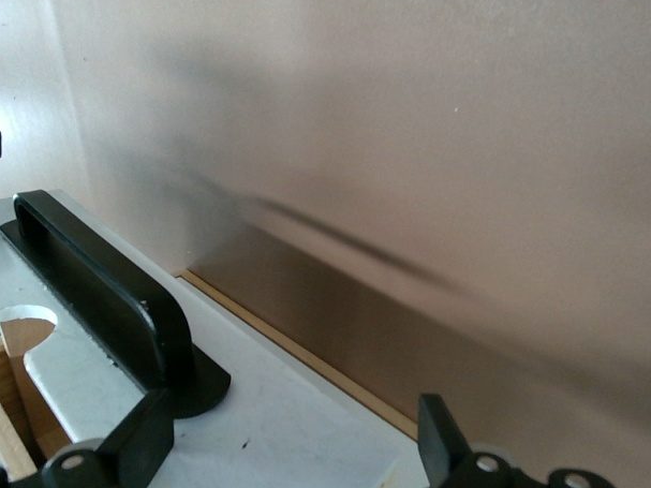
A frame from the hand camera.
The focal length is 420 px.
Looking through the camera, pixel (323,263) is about 0.31 meters away.
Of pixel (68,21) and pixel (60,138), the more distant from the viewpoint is pixel (60,138).
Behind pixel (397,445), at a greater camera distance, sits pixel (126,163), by 0.20 meters.
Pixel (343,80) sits 0.25 meters from the camera.
